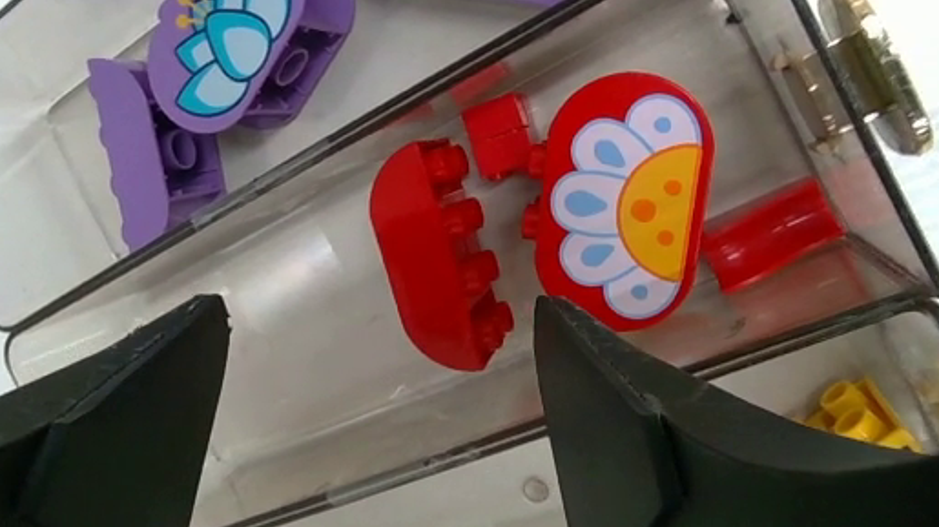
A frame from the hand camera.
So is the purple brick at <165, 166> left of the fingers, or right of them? left
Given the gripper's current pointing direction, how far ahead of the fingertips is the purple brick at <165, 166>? 7.4cm
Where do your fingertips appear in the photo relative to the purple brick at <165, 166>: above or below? below
